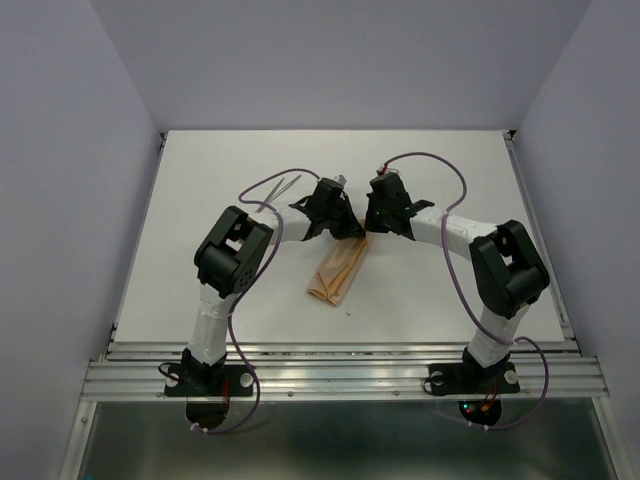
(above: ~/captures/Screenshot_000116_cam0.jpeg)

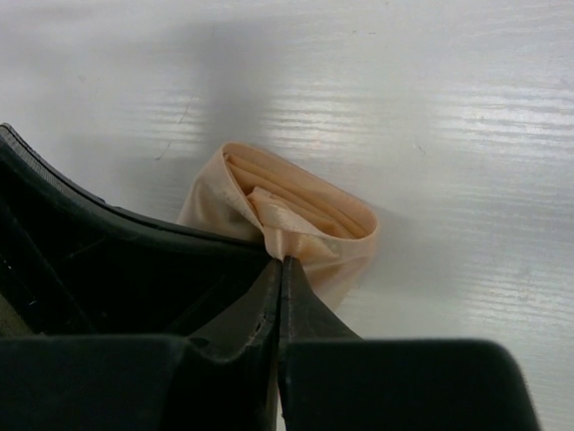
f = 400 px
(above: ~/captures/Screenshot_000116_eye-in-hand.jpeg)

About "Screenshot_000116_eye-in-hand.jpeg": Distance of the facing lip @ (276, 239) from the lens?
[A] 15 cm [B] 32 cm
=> [A] 15 cm
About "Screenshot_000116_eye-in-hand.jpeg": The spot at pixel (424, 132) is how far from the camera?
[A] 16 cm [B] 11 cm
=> [A] 16 cm
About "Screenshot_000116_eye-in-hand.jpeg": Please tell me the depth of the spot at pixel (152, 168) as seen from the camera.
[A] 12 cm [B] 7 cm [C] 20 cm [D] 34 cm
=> [C] 20 cm
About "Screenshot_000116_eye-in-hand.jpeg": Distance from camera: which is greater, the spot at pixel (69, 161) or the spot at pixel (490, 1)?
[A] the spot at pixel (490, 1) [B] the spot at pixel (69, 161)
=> [B] the spot at pixel (69, 161)
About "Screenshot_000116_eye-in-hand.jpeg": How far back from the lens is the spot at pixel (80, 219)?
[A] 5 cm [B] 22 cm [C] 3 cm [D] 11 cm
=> [D] 11 cm
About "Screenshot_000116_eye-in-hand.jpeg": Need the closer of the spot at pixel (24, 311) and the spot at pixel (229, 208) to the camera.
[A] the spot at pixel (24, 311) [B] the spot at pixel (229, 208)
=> [A] the spot at pixel (24, 311)
